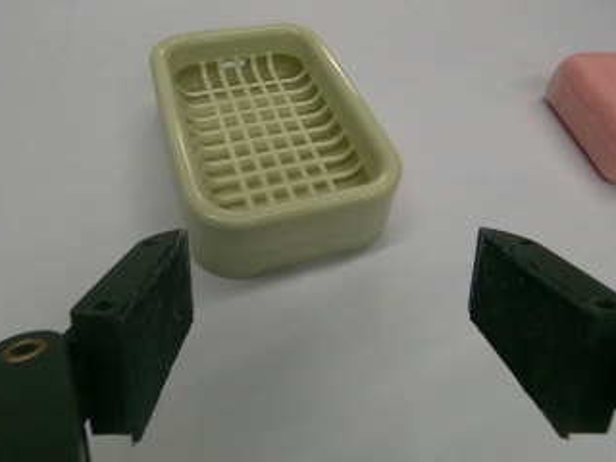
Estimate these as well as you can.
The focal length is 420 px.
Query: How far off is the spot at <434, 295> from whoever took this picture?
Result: 16.8 centimetres.
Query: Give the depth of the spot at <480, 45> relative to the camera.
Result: 28.2 centimetres.
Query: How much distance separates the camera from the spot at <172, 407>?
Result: 13.3 centimetres.
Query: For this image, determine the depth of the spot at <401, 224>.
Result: 18.7 centimetres.
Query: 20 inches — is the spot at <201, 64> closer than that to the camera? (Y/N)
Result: Y.
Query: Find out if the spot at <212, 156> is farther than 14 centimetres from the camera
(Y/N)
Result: Y.
